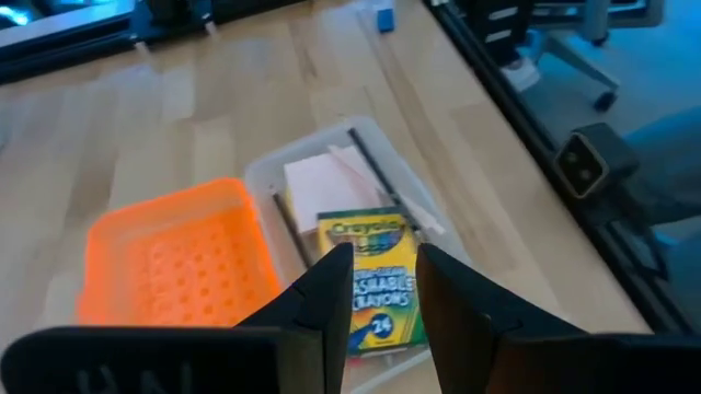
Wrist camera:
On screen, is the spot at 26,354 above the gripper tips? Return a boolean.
False.

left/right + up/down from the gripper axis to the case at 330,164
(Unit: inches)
Left by 1.3 in, down by 1.0 in.

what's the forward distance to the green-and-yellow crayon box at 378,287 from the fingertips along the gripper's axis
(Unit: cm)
~11.6 cm.

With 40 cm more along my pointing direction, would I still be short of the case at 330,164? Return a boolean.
False

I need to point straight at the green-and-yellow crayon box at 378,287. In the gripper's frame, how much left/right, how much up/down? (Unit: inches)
Right by 0.3 in, down by 3.4 in.

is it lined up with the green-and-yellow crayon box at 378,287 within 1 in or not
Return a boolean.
False

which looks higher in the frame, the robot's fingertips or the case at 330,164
The case at 330,164.

